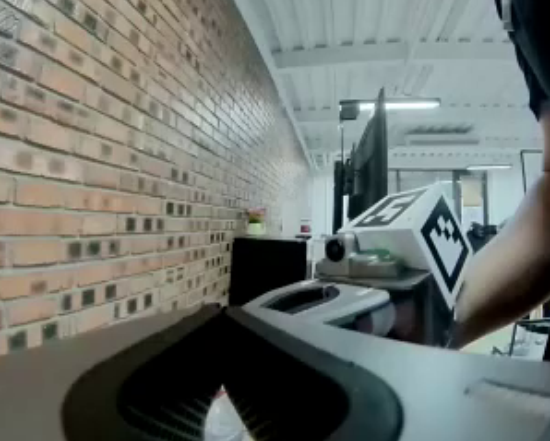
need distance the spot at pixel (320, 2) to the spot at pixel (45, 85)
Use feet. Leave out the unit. 9
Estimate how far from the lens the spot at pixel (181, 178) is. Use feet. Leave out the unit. 3
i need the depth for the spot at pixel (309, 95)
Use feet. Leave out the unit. 13
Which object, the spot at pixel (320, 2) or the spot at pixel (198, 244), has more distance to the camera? spot at pixel (320, 2)
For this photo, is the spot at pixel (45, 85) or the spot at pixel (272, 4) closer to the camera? spot at pixel (45, 85)
